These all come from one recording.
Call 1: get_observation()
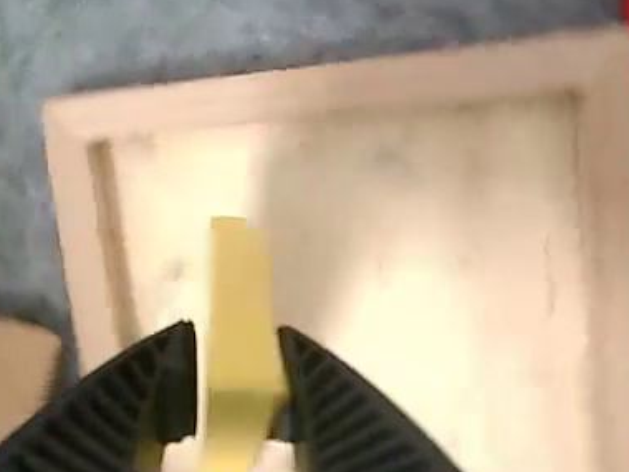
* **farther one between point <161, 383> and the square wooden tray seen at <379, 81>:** the square wooden tray seen at <379, 81>
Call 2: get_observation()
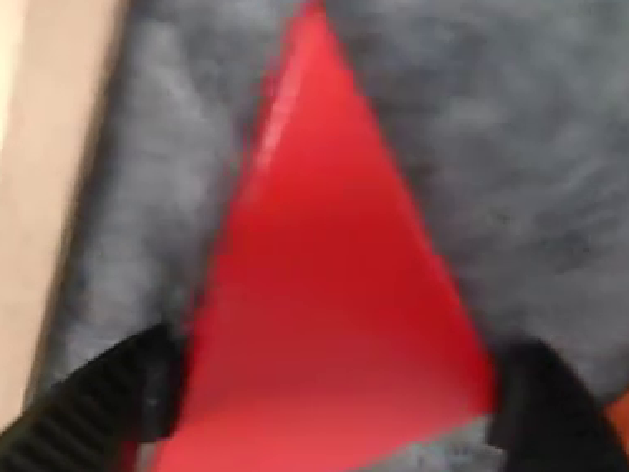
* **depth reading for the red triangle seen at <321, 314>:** 10.9 cm
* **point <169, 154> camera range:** 10.4 cm
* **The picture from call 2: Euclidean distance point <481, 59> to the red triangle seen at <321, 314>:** 4.1 cm
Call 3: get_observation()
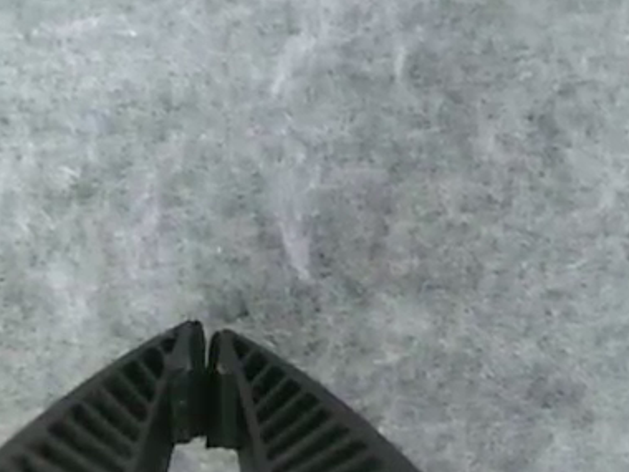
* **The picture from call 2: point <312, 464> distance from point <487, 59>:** 6.9 cm
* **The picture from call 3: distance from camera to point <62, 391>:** 14.2 cm
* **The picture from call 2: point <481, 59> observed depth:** 10.0 cm
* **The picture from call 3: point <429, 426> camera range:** 15.6 cm
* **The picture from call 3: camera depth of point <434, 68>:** 15.5 cm
